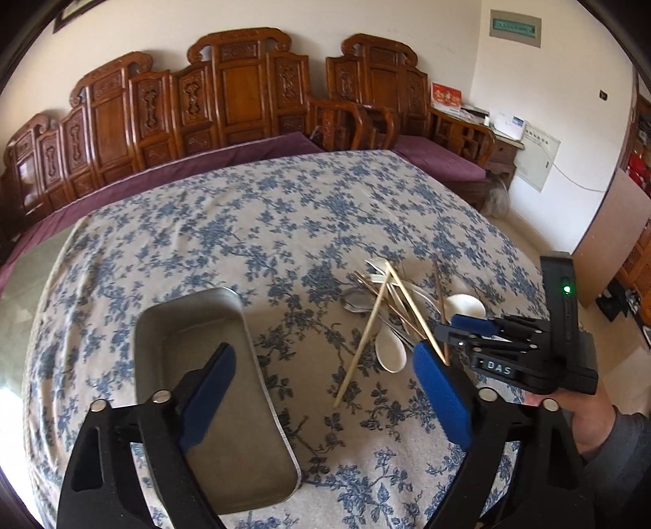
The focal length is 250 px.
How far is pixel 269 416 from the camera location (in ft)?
0.678

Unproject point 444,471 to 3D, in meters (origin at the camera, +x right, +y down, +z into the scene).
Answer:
(0.116, 0.188, 0.166)

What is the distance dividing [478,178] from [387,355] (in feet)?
3.757

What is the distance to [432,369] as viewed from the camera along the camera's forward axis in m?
0.095

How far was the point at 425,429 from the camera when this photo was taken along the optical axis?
0.654 feet

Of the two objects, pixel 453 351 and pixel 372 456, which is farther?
pixel 453 351

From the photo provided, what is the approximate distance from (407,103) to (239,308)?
5.184ft

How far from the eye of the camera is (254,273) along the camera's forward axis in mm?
330

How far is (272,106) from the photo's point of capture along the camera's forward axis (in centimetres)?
101.2

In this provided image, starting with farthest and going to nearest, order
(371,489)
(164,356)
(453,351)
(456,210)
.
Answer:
(456,210) → (453,351) → (164,356) → (371,489)

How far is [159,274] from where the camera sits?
0.317 meters

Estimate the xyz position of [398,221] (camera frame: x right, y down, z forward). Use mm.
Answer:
(134, -101, 434)

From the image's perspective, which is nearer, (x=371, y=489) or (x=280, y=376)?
(x=371, y=489)

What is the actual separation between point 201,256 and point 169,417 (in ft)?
1.050

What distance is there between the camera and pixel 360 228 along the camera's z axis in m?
0.411

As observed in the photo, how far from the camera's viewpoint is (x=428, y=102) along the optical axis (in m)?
1.240

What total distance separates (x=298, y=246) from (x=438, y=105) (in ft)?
5.367

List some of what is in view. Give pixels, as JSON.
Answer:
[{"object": "empty metal tray", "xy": [252, 358]}]
